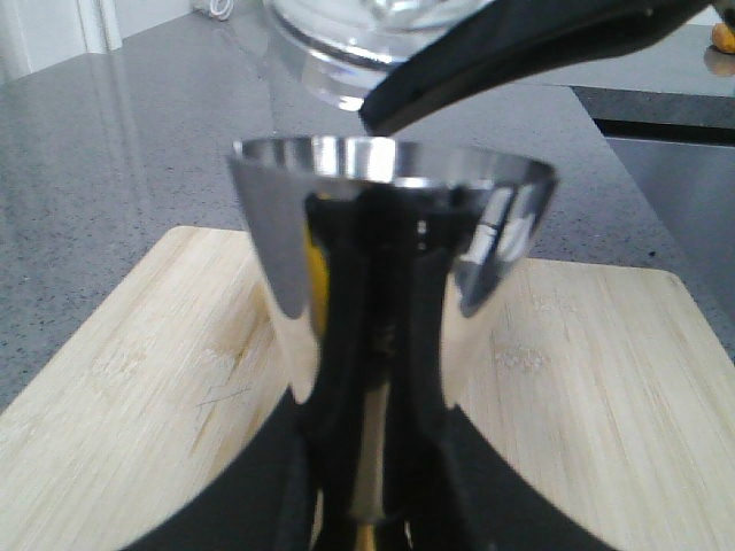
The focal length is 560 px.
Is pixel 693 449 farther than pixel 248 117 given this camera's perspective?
No

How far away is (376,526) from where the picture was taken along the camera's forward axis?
0.083 meters

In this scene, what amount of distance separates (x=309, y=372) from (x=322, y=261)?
1.9cm

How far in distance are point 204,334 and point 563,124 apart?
452 mm

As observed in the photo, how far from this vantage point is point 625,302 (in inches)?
10.81

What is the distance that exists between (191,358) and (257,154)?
121 millimetres

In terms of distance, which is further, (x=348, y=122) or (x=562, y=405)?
(x=348, y=122)

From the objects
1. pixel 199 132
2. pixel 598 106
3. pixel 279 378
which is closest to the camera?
pixel 279 378

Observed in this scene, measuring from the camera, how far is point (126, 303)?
0.844 feet

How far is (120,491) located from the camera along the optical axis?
176 millimetres

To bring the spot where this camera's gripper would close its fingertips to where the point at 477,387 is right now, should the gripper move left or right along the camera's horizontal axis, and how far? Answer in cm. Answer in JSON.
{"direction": "right", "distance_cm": 4.3}

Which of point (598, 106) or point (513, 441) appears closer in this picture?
point (513, 441)

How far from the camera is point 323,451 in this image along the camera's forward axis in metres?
0.080

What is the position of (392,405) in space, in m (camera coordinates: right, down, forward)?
(0.003, 0.020, 0.074)

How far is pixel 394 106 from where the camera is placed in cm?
10.8

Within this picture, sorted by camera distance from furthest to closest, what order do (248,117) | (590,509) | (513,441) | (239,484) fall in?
(248,117)
(513,441)
(590,509)
(239,484)

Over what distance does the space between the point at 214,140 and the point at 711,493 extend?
0.432 meters

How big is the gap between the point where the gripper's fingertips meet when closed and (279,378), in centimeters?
11.1

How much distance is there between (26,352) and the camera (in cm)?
25.4

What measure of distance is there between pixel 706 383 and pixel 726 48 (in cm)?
91.0

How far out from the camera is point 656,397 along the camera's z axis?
22.1cm

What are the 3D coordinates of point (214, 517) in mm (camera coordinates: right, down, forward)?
(-17, 29, 62)

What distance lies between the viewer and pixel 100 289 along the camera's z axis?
0.977 feet

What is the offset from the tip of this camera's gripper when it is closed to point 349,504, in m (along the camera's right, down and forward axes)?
(-0.002, -0.001, -0.043)

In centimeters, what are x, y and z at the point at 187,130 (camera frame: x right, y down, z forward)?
(-16.3, -11.1, 51.5)

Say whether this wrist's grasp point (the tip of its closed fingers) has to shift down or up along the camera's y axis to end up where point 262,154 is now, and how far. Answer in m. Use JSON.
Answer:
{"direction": "up", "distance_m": 0.057}

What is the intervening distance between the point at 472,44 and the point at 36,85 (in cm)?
64.9
